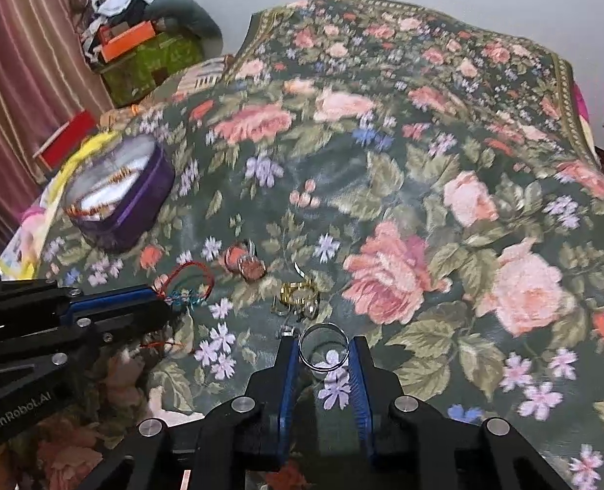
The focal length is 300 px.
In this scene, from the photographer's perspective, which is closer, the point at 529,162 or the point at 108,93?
the point at 529,162

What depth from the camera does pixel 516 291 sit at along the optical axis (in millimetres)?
104

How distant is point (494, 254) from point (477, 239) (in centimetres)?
1.7

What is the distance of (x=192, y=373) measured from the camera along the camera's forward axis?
0.134 meters

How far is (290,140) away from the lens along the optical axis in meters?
0.197

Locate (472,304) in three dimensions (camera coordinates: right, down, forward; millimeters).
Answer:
(73, 24, 114)

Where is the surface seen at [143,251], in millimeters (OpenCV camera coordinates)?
(-110, 2, 189)

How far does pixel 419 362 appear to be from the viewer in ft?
0.358

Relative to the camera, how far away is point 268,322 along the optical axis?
149mm

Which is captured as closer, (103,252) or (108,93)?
(103,252)

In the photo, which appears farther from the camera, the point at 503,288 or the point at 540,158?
the point at 540,158

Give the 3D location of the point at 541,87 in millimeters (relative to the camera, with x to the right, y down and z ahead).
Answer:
(475, -339, 408)

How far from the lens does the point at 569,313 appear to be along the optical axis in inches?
3.27

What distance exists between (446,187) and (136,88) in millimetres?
1697

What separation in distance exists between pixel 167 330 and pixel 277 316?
0.208 feet

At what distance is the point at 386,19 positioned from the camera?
1.744ft

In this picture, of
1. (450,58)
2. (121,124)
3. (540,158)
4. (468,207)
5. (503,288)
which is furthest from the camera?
(121,124)

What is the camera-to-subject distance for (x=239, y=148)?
203 millimetres

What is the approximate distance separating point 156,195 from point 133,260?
52mm

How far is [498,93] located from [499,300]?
51.4 cm

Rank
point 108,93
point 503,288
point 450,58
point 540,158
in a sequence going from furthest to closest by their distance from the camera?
point 108,93
point 450,58
point 540,158
point 503,288

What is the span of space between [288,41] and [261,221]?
506mm

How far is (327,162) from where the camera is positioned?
0.182 m
